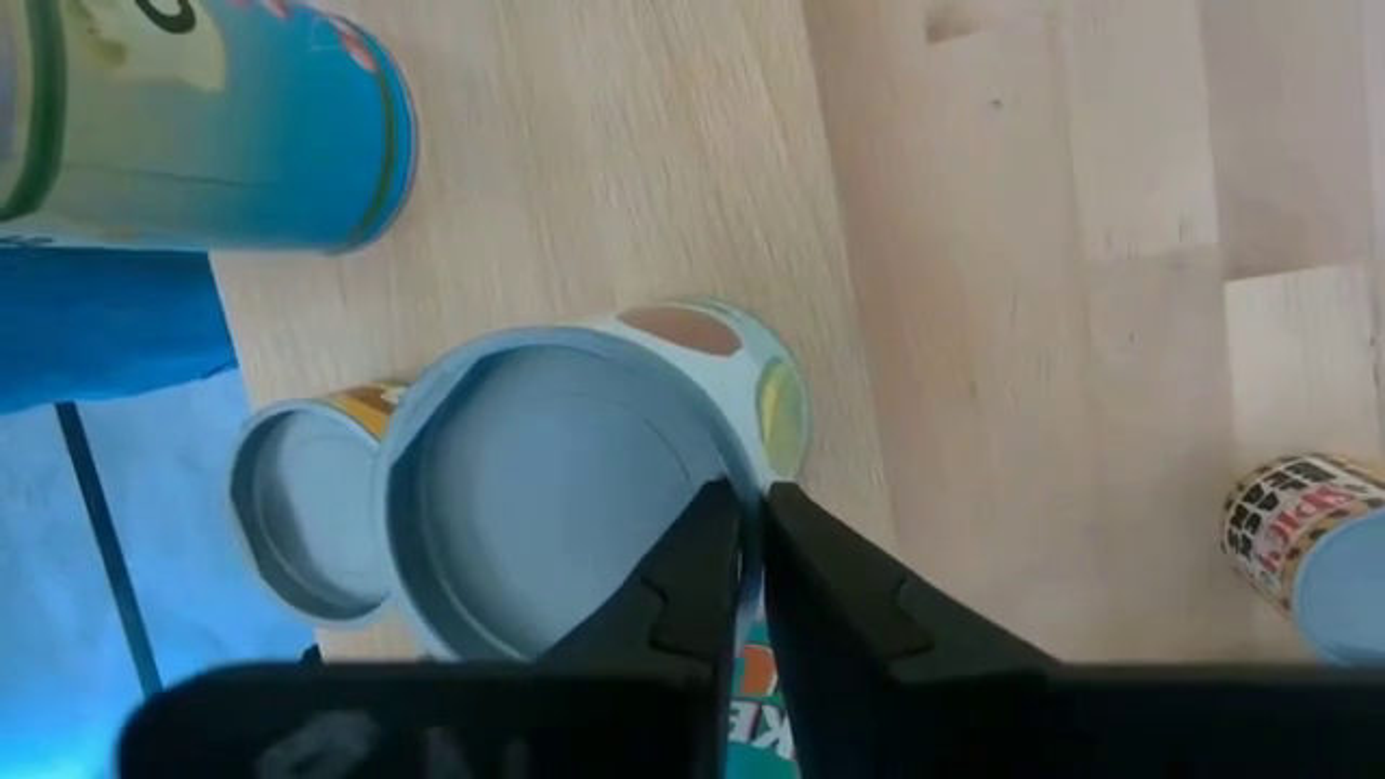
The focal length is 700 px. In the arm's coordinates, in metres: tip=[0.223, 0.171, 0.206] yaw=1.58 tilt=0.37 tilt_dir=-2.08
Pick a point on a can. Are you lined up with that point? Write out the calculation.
Can: at (1306, 507)
Going straight down, the gripper lands at: (821, 411)
Error right in the image ≈ 0.159 m
Error up in the image ≈ -0.048 m
Image right, in the arm's axes = (cos(yaw), sin(yaw)) = (cos(1.58), sin(1.58)) = (-0.009, 1.000)
Image up, in the arm's axes = (-sin(yaw), cos(yaw)) = (-1.000, -0.009)
Move = error right × image right + error up × image up = 0.159 × (-0.009, 1.000) + (-0.048) × (-1.000, -0.009) = (0.047, 0.159) m
New position = tip + move = (0.223, 0.171) + (0.047, 0.159) = (0.270, 0.330) m
Distance to move = √(0.047² + 0.159²) = 0.166 m
Lined up (within 0.02 m)? 0.166 ≥ 0.02, so no
